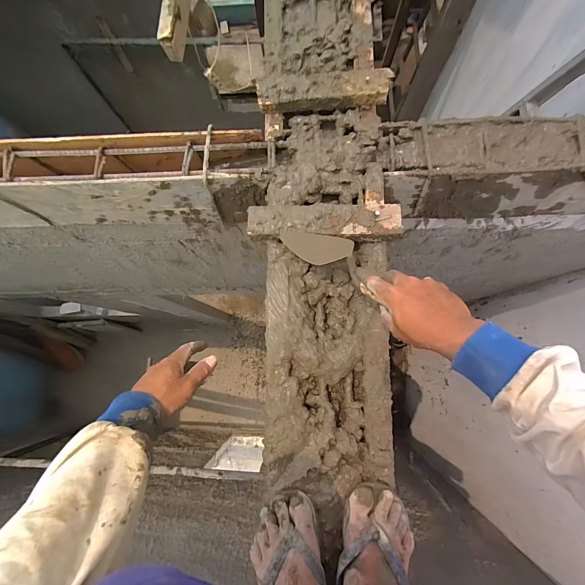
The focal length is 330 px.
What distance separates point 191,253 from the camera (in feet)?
3.624

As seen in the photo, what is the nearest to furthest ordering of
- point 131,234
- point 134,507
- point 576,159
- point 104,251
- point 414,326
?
point 134,507
point 414,326
point 576,159
point 131,234
point 104,251

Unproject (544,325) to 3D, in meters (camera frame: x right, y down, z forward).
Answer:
(1.228, 0.161, 1.597)

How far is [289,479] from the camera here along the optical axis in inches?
20.79

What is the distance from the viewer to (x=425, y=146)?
613 millimetres

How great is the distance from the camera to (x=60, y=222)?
0.819 m

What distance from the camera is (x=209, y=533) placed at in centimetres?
173.6

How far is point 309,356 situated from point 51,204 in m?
0.649

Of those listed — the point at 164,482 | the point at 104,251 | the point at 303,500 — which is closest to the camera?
the point at 303,500

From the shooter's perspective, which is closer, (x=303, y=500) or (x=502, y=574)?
(x=303, y=500)

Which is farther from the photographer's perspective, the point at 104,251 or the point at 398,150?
the point at 104,251

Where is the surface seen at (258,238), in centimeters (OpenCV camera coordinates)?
(-6.1, -9.7, 59.3)

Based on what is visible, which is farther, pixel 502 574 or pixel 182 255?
pixel 502 574

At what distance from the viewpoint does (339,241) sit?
0.520 meters

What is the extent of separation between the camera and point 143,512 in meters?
1.939

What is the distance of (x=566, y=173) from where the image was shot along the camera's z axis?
609 mm

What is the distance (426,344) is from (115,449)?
35.6 cm

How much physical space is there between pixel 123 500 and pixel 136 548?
1.835m

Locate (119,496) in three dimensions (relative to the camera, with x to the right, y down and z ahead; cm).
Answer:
(-16.0, 18.8, 30.2)

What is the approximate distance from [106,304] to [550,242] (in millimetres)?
2502

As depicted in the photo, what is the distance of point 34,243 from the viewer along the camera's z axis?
978 mm

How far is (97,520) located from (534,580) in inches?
78.60

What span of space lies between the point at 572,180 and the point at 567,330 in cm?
114.1
